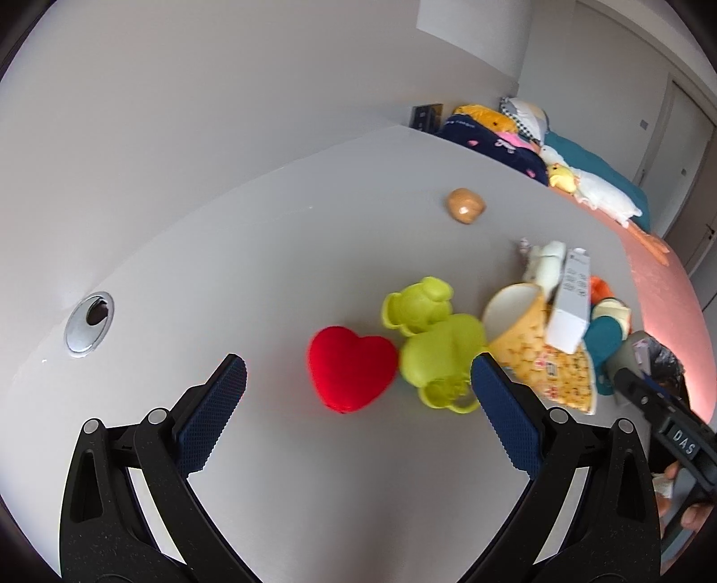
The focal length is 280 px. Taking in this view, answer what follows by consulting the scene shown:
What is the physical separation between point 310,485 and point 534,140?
199.9 cm

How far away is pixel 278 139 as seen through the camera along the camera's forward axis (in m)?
0.284

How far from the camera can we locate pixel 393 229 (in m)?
0.247

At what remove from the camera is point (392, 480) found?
11.5cm

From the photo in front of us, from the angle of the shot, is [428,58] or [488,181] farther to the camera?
[428,58]

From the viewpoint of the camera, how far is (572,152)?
4.145 ft

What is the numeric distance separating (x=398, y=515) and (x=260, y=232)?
22.9 centimetres

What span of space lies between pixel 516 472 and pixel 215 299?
0.227 m

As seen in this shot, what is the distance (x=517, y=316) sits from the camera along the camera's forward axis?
145mm

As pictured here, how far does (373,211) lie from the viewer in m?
0.263

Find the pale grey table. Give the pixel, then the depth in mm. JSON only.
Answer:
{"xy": [269, 251], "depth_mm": 213}

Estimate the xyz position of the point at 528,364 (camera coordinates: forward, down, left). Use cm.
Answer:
(13.0, 4.3, -9.4)

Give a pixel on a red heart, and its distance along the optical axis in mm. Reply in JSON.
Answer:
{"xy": [352, 370], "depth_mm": 133}

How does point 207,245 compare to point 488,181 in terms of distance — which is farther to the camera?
point 488,181

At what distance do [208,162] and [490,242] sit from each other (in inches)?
11.47

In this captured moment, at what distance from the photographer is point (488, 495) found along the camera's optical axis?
0.108m

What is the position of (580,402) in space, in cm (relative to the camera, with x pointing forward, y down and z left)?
(11.4, 6.9, -13.0)

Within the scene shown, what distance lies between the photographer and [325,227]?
0.785ft

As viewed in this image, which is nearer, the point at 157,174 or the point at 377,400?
the point at 377,400
